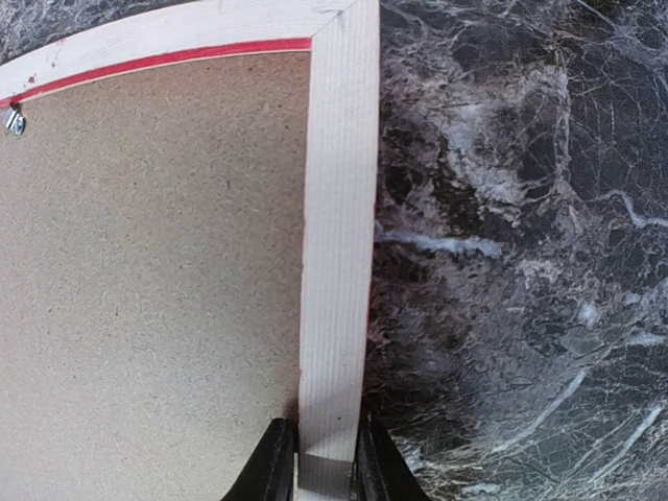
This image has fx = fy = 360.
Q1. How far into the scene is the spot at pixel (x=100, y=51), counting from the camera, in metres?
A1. 0.095 metres.

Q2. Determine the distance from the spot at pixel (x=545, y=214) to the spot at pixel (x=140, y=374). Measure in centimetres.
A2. That's roughly 14.2 centimetres.

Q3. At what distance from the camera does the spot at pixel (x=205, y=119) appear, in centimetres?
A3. Roughly 9.9 centimetres from the viewpoint.

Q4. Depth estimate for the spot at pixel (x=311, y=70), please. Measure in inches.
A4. 3.5 inches from the camera.

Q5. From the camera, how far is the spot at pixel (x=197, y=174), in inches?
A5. About 4.0 inches.

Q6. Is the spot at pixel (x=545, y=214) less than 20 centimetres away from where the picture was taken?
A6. Yes.

